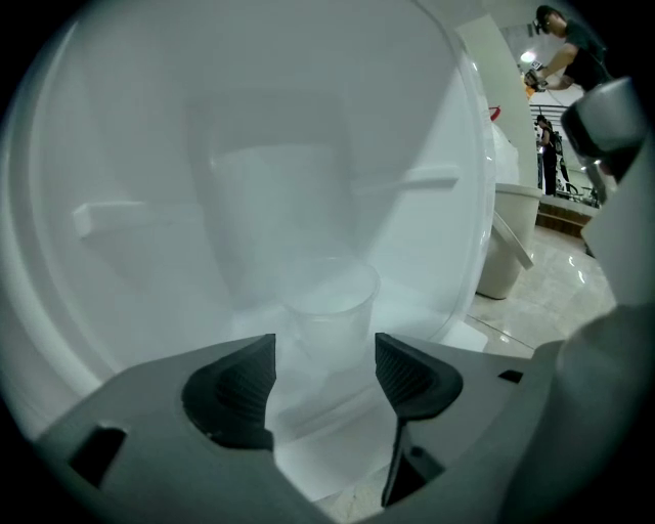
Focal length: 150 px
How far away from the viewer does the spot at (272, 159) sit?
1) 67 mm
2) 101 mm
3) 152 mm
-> 3
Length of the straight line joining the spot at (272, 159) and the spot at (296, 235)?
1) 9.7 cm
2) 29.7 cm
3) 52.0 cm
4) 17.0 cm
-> 1
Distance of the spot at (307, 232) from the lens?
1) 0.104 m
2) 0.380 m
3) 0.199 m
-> 3
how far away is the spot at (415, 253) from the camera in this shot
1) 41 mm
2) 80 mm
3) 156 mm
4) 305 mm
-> 3
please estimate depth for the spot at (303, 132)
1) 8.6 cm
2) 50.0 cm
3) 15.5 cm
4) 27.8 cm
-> 3
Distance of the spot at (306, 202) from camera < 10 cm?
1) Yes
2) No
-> 2
